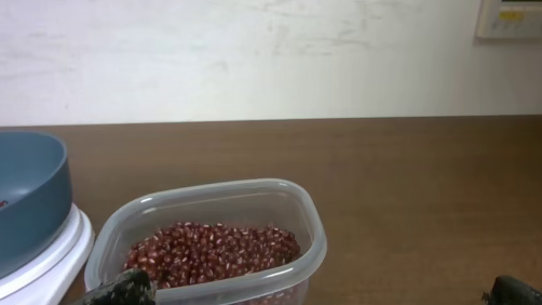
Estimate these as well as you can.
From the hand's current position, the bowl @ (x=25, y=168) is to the left.
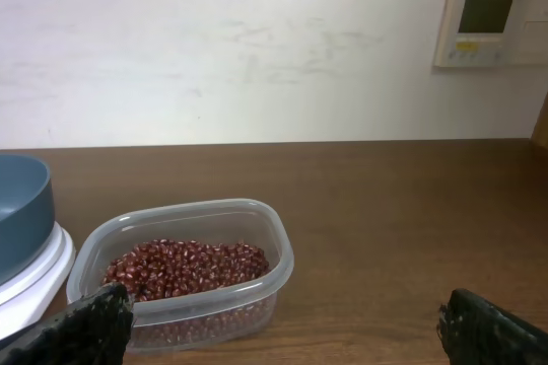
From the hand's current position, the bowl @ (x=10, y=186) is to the left.
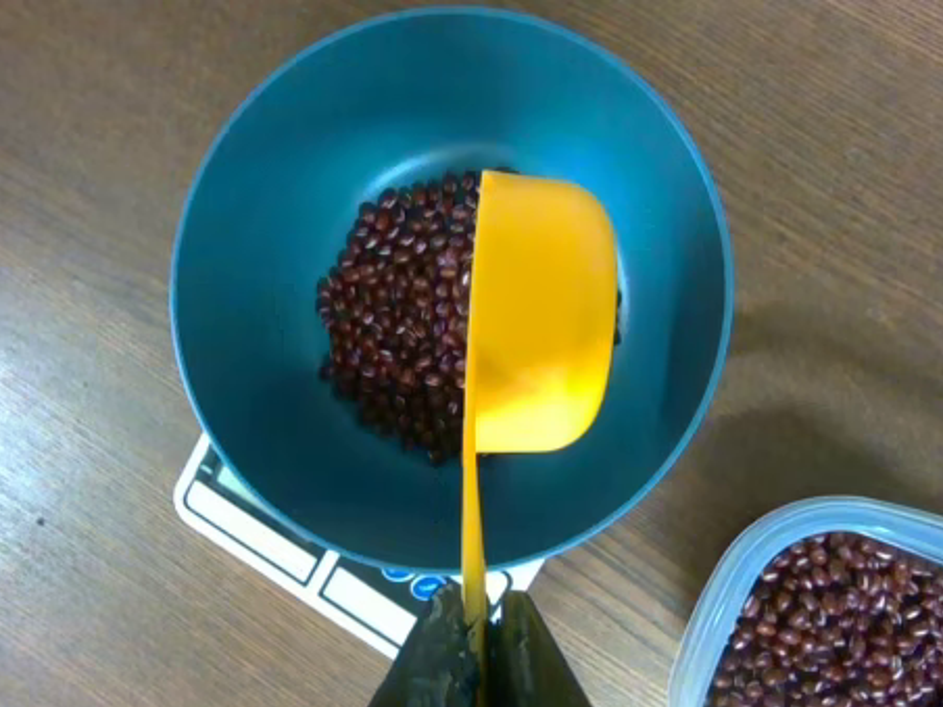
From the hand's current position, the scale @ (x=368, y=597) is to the left.
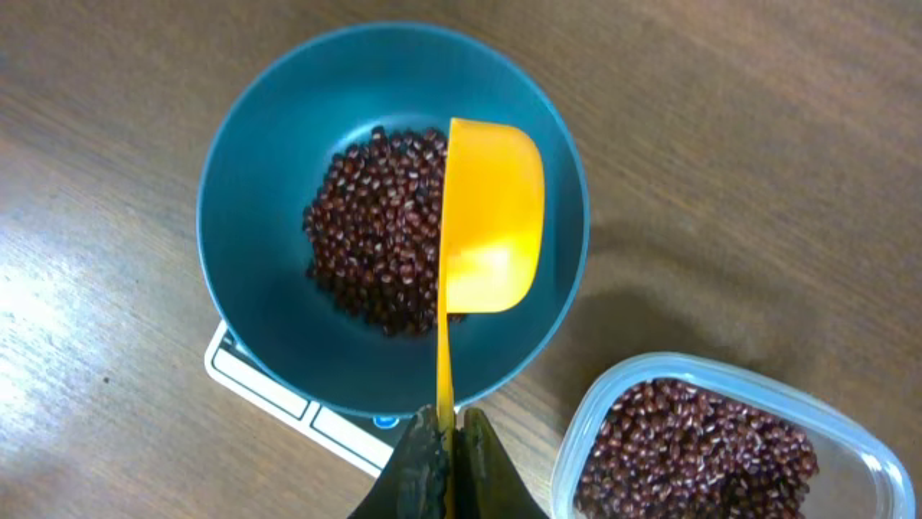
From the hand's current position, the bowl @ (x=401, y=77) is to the left.
